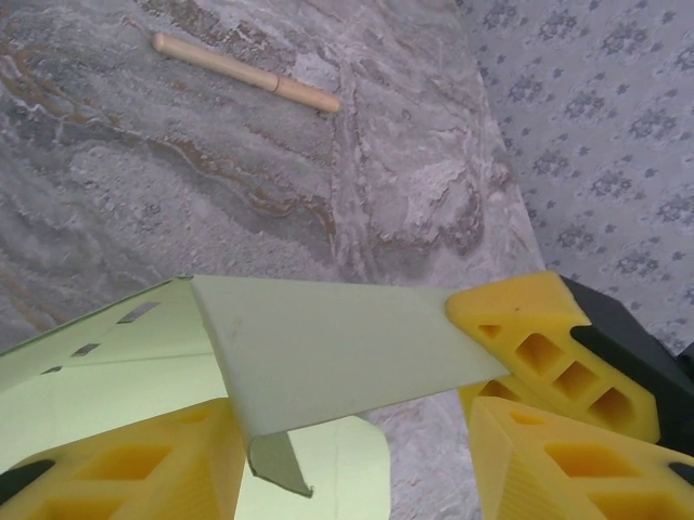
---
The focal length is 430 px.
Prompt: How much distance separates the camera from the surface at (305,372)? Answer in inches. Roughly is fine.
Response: Estimated at 3 in.

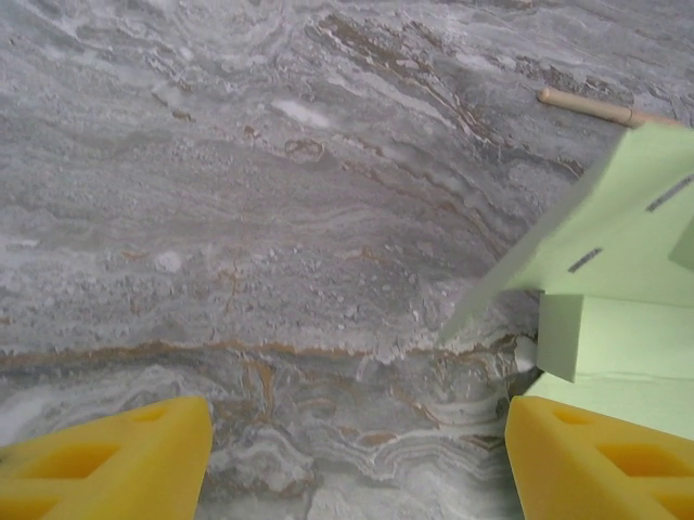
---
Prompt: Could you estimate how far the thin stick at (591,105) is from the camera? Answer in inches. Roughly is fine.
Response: Close to 13 in.

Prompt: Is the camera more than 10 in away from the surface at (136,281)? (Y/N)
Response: N

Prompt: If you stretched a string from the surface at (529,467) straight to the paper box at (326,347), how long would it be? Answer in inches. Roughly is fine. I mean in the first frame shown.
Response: Just about 2 in.

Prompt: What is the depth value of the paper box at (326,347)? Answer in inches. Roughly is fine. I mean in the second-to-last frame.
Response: The camera is 4 in from the paper box at (326,347).

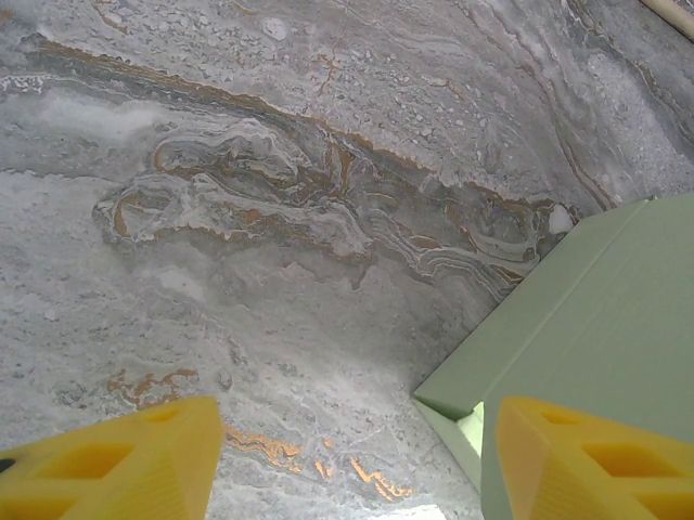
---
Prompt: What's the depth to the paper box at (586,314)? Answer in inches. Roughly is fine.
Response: Approximately 6 in.

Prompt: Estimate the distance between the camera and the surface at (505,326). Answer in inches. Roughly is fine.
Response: Estimated at 7 in.

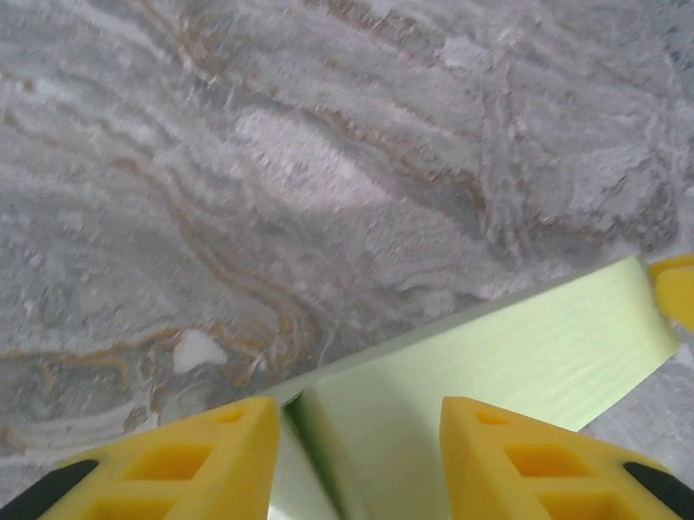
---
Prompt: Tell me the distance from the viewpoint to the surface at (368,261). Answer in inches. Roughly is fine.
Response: That's 9 in.

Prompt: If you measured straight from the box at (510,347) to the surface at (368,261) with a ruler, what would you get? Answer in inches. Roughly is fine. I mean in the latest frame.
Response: It comes to 5 in.

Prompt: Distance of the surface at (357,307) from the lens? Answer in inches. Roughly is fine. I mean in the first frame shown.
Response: Maybe 4 in.

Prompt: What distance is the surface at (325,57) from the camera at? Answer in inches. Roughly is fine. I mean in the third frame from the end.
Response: Roughly 11 in from the viewpoint.

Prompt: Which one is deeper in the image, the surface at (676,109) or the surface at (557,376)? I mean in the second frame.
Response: That would be the surface at (676,109).

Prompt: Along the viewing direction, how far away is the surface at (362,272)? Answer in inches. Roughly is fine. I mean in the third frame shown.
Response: Depth: 7 in.

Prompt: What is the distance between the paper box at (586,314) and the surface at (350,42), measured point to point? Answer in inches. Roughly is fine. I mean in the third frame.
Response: The distance is about 6 in.

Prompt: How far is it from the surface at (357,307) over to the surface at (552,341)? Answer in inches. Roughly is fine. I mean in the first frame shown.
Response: 2 in

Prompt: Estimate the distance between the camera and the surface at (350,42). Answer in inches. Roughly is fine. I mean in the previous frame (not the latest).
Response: Around 8 in.

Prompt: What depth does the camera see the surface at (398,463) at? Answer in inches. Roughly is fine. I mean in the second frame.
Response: Close to 7 in.

